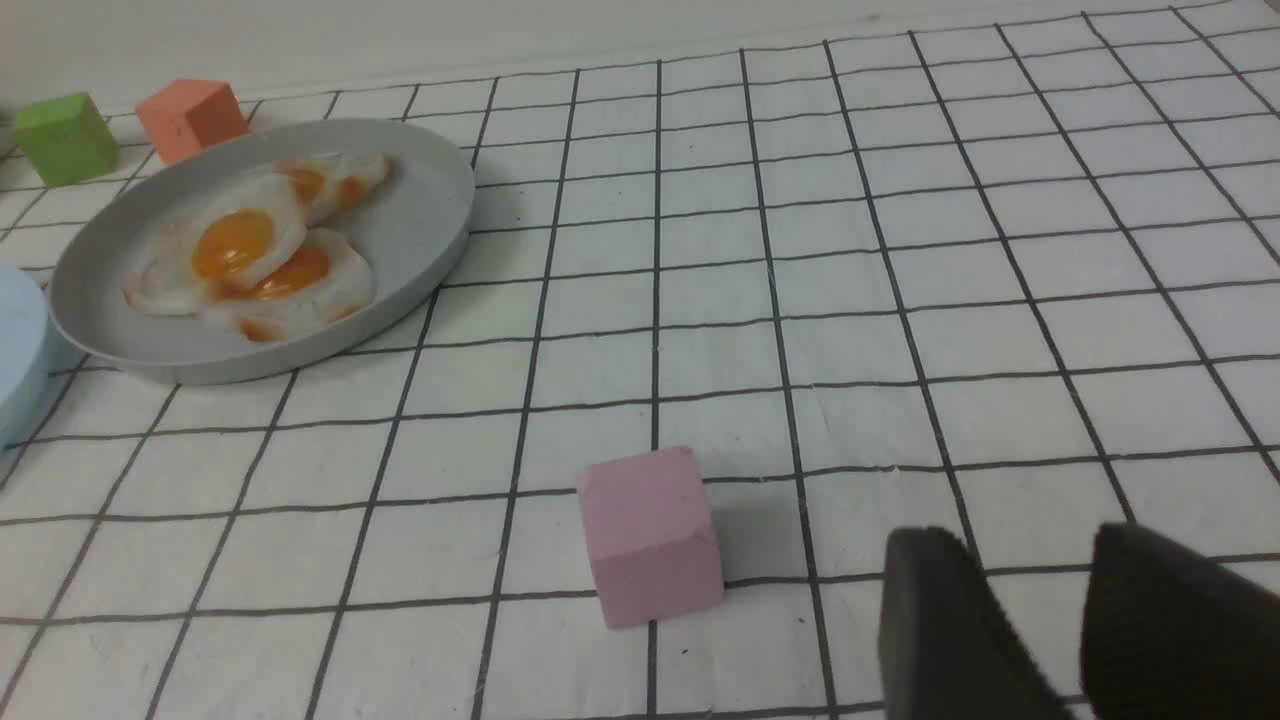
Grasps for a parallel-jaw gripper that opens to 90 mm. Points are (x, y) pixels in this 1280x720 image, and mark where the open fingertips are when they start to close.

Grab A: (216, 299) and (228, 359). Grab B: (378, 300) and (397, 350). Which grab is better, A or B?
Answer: B

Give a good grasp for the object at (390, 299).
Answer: [[306, 328], [324, 395]]

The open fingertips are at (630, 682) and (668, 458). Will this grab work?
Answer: Yes

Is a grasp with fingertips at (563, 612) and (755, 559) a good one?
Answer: Yes

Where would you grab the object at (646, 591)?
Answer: [[558, 575], [749, 538]]

